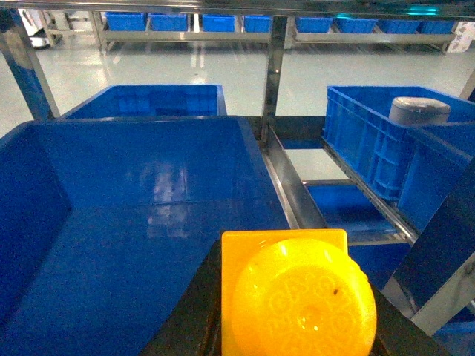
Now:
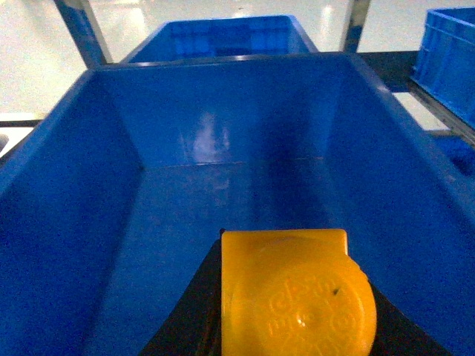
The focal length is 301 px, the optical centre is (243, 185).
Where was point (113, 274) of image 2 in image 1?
[24, 300]
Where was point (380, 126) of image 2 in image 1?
[247, 170]
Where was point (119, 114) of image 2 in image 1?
[50, 160]
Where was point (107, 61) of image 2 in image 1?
[54, 114]
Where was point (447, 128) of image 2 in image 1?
[347, 178]
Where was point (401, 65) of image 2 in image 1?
[315, 127]
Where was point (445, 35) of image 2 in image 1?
[338, 105]
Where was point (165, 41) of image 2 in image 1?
[108, 101]
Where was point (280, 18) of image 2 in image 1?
[211, 86]
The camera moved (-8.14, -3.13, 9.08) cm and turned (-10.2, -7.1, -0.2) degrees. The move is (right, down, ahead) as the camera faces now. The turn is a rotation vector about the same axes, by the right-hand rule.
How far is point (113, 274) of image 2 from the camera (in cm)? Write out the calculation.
In image 1: (24, 300)
Lens distortion: small
With the camera's turn undone = (24, 300) rotated by (10.2, 7.1, 0.2) degrees = (85, 235)
Disparity in y = 235 - 274 = -39 px
Pixels from centre = 235 - 185 = 50 px
Depth = (focal length * move down - pixels from centre * move ahead) / disparity = (301 * (-3.13) - 50 * 9.08) / (-39) = (-942.13 - 454) / (-39) = -1396.13 / (-39) = 35.8 cm
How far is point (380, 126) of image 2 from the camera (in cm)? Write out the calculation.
In image 1: (247, 170)
Lens distortion: small
With the camera's turn undone = (247, 170) rotated by (10.2, 7.1, 0.2) degrees = (285, 115)
Disparity in x = 285 - 380 = -95 px
Pixels from centre = 285 - 243 = 42 px
Depth = (focal length * move right - pixels from centre * move ahead) / disparity = (301 * (-8.14) - 42 * 9.08) / (-95) = (-2450.14 - 381.36) / (-95) = -2831.5 / (-95) = 29.8 cm
